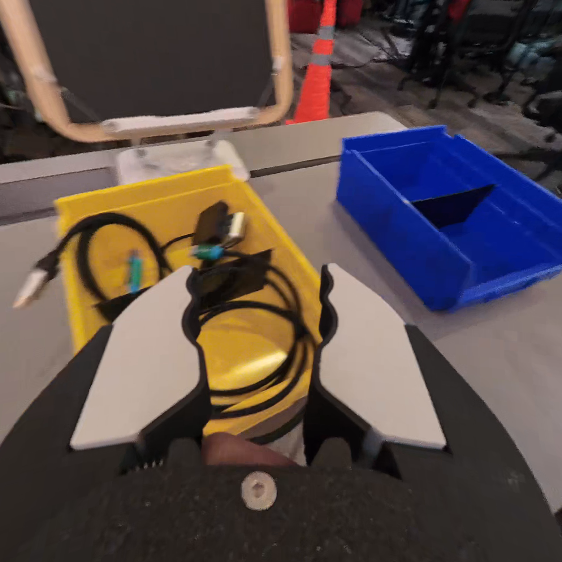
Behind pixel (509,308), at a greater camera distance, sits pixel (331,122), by 0.313m.
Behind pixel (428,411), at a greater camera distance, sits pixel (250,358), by 0.264m.
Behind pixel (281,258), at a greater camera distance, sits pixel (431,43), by 2.511m.
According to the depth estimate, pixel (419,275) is 0.400m from the camera.
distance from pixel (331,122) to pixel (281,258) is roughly 0.563m
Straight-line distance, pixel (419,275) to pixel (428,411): 0.367m.
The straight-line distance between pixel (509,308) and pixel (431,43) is 3.440m.
